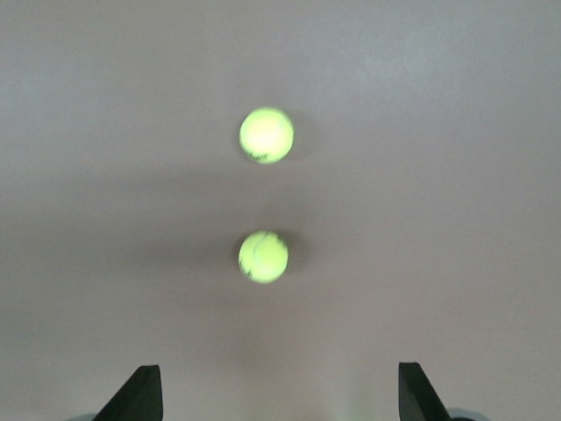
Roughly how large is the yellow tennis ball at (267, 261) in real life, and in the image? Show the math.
True span: about 7.0 cm
Endpoints: (245, 239), (281, 274)
Apparent span = sqrt((281 - 245)^2 + (274 - 239)^2) = 50 px
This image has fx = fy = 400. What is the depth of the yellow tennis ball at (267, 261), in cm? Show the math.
Distance = focal length * true span / apparent span = 400 * 7.0 / 50 = 56.0 cm
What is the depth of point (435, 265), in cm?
60.1
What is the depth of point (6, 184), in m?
0.577
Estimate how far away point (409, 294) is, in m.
0.616
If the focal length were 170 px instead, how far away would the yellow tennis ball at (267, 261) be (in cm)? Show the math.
Distance = focal length * true span / apparent span = 170 * 7.0 / 50 = 23.8 cm
